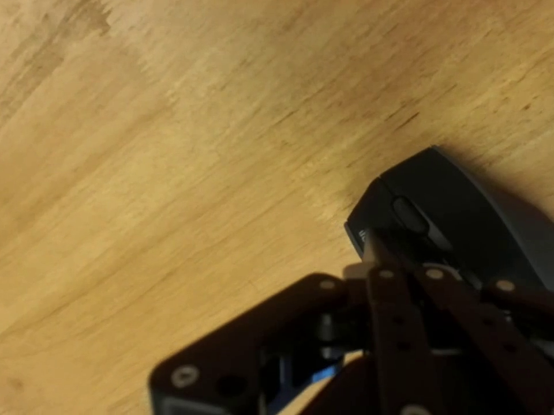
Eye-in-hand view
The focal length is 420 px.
1. need distance the black computer mouse seen at x=468, y=221 to the surface at x=203, y=392
No need to be exact.
12 centimeters.
2. Locate a scroll wheel and estimate the distance from the camera (cm).
x=411, y=214, 17 centimeters
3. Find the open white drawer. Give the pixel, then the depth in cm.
I can't find the open white drawer in this picture.
